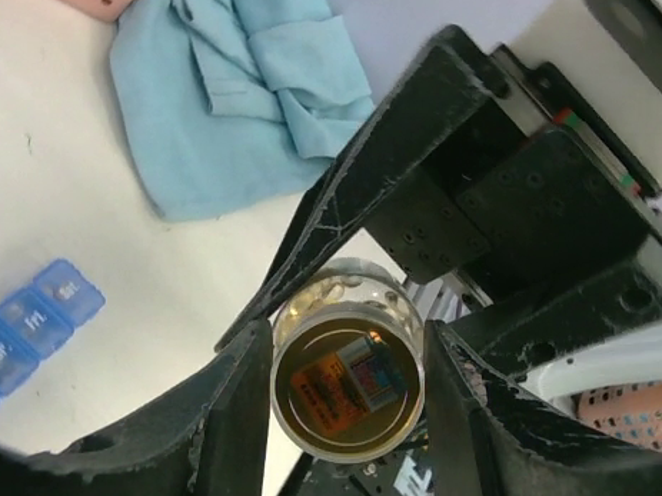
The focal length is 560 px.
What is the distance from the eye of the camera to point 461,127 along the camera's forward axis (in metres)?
0.18

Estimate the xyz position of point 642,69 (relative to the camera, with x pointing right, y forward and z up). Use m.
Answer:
(0.076, 0.133, 0.044)

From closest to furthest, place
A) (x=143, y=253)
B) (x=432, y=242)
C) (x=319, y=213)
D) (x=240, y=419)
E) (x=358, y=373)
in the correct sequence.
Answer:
1. (x=240, y=419)
2. (x=358, y=373)
3. (x=319, y=213)
4. (x=432, y=242)
5. (x=143, y=253)

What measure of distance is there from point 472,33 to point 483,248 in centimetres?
53.0

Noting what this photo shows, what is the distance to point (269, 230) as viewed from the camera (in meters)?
0.53

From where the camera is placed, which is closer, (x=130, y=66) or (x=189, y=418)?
(x=189, y=418)

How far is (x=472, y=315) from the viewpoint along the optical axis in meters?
0.20

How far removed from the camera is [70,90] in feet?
1.41

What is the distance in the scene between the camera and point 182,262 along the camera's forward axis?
1.447ft

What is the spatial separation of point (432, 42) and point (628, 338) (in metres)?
0.35

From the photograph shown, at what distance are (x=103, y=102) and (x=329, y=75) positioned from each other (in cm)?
25.4

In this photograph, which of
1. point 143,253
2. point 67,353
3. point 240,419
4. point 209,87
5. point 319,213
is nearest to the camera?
point 240,419

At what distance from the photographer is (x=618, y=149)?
152 mm

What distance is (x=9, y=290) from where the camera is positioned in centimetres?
34.1

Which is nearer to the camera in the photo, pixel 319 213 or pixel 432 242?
pixel 319 213

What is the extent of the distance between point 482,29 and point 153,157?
1.340ft

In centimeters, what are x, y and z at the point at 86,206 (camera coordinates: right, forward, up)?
(-17.2, 40.0, 2.9)

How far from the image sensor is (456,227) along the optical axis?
0.623ft

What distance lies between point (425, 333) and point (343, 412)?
0.094 ft

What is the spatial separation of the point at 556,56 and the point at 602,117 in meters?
0.02

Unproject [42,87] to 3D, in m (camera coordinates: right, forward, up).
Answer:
(-0.209, 0.413, 0.116)

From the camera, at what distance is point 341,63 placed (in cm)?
64.1

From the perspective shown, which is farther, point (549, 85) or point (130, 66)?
point (130, 66)
